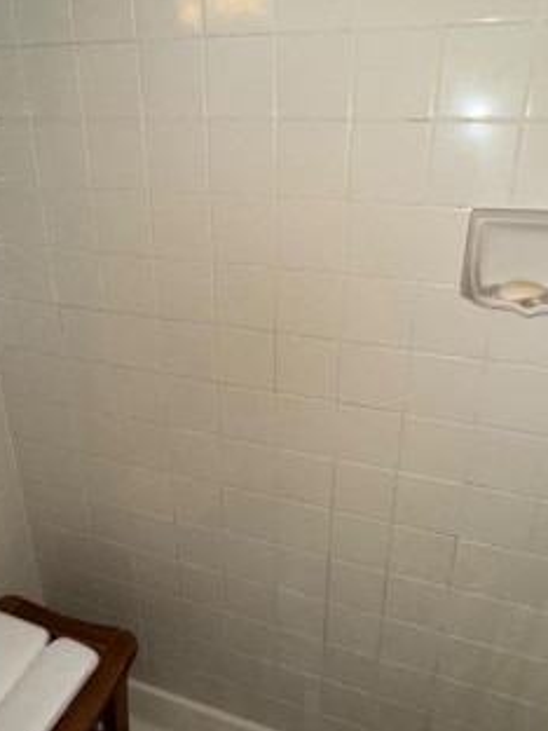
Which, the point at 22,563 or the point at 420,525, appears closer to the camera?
the point at 420,525

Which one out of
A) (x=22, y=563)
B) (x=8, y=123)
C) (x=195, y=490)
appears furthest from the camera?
(x=22, y=563)

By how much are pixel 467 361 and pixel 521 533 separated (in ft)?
1.22

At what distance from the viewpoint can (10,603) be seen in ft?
4.52

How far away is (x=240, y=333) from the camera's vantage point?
109 centimetres

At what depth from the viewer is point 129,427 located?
50.6 inches

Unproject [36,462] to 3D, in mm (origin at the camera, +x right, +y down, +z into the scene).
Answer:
(-630, 253, 1433)

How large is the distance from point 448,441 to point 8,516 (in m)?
1.15

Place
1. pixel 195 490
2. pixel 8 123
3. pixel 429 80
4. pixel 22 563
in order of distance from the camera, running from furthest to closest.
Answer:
pixel 22 563, pixel 195 490, pixel 8 123, pixel 429 80

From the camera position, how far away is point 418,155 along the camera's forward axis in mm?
867

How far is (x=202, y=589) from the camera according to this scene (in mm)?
1423

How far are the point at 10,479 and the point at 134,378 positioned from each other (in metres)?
0.52

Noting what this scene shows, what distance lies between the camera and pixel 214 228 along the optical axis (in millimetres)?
1019

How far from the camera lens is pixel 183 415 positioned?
1221mm

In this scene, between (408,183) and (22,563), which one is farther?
(22,563)

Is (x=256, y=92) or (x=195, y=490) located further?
(x=195, y=490)

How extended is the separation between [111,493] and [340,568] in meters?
0.60

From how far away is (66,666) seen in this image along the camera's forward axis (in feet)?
3.88

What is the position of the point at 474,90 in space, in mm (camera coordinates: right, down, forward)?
(305, -421, 809)

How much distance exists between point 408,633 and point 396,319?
754 millimetres

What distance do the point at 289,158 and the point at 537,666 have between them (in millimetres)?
1165

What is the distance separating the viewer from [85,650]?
122 cm

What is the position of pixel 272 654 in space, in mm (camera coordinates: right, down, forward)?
(-4, 750, 1435)
